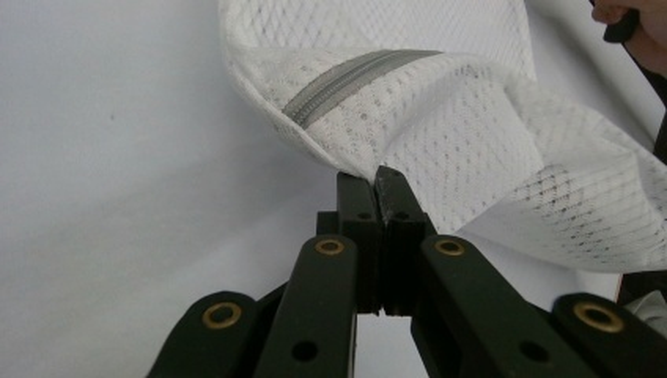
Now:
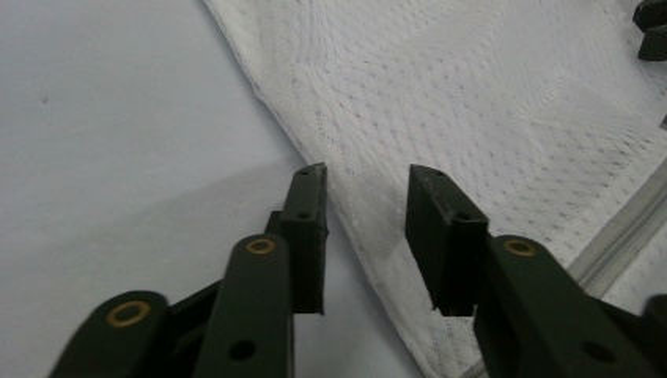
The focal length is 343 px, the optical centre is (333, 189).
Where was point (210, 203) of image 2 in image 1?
[240, 194]
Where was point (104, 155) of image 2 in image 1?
[160, 160]
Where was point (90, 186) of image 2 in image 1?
[153, 184]
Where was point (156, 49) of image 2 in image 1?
[186, 75]
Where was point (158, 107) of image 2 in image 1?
[193, 122]
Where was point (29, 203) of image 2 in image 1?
[111, 199]
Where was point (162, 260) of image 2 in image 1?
[212, 237]
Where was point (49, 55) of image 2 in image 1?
[108, 83]
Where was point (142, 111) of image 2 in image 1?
[182, 125]
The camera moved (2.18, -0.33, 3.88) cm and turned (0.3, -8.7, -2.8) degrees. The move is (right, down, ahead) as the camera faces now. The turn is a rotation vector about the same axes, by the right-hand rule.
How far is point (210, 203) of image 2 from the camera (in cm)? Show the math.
In image 1: (240, 194)
Lens distortion: small
Corrected for the turn = (240, 194) rotated by (-0.3, 8.7, 2.8) degrees = (294, 192)
Shift in x = 294 - 210 = 84 px
Pixels from centre = 294 - 333 = -39 px
Depth = (focal length * move right - pixels from centre * move ahead) / shift = (343 * 2.18 - (-39) * 3.88) / 84 = (747.74 - (-151.32)) / 84 = 899.06 / 84 = 10.7 cm
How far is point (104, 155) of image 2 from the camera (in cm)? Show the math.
In image 1: (160, 160)
Lens distortion: small
Corrected for the turn = (160, 160) rotated by (-0.3, 8.7, 2.8) degrees = (223, 157)
Shift in x = 223 - 104 = 119 px
Pixels from centre = 223 - 333 = -110 px
Depth = (focal length * move right - pixels from centre * move ahead) / shift = (343 * 2.18 - (-110) * 3.88) / 119 = (747.74 - (-426.8)) / 119 = 1174.54 / 119 = 9.9 cm
